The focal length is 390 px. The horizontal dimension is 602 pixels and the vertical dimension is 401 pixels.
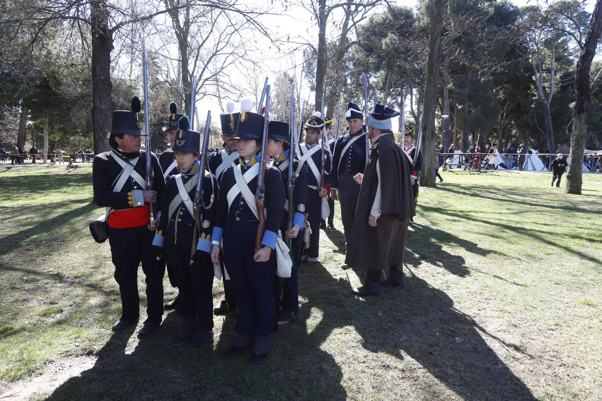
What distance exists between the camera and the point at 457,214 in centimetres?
1039

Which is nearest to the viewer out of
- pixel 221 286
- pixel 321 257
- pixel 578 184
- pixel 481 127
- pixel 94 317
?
pixel 94 317

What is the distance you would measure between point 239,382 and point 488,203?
37.9 feet

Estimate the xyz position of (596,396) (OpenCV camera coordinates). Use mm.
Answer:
(2232, 1484, 2938)

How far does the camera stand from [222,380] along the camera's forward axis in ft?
10.1

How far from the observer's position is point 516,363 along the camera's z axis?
3.38 metres

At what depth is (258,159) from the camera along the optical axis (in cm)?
337

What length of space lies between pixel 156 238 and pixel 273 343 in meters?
1.48

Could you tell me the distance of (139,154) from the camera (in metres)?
3.89

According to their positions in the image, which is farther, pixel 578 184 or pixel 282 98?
pixel 282 98

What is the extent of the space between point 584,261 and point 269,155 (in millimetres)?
5632

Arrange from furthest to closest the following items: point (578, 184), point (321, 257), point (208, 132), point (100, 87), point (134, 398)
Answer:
point (578, 184) > point (100, 87) > point (321, 257) > point (208, 132) > point (134, 398)

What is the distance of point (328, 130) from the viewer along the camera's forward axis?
7.48 metres

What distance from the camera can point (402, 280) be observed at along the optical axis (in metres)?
5.22

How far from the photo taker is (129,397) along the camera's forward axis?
2893 mm

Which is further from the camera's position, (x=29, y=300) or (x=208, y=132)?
(x=29, y=300)

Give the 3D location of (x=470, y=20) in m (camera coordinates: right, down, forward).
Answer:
(6.74, -7.18, 15.45)

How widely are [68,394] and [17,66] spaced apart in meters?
10.8

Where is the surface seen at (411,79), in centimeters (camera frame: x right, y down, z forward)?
(875, -965, 3089)

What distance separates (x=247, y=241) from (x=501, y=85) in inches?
1576

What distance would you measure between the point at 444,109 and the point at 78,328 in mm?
33309

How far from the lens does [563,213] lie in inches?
413

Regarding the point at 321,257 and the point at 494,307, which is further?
the point at 321,257
